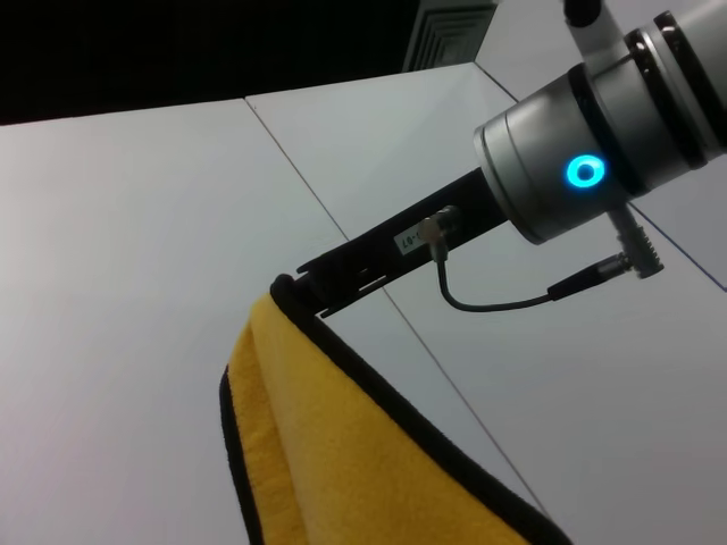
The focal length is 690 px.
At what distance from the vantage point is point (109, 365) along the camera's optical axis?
1.772ft

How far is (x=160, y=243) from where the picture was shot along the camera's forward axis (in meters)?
0.626

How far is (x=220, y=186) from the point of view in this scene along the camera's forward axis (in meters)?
0.687

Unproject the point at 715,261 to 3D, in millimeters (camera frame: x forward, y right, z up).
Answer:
(716, 368, 14)

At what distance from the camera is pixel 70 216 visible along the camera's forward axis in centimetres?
62.7

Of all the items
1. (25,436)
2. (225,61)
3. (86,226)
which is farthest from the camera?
(225,61)

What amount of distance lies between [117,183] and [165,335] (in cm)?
18.3

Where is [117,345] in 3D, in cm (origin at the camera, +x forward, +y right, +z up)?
(55.2, -18.9, -5.6)

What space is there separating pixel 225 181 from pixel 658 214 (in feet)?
1.525

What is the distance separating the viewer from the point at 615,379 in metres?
0.624

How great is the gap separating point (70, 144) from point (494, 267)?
0.434 meters

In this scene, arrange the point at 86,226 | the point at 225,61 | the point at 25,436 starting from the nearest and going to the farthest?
1. the point at 25,436
2. the point at 86,226
3. the point at 225,61

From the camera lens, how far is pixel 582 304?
0.675 metres

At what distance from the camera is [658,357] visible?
648 mm

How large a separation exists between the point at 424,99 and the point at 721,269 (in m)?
0.384

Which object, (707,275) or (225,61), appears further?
(225,61)

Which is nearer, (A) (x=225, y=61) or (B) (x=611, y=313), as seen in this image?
(B) (x=611, y=313)

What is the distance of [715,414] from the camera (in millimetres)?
616

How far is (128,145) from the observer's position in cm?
69.8

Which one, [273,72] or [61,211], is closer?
[61,211]

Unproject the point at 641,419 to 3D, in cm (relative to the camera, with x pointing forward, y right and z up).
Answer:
(60.2, 24.6, -12.4)

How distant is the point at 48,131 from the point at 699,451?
668 mm

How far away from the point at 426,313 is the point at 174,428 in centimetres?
24.6
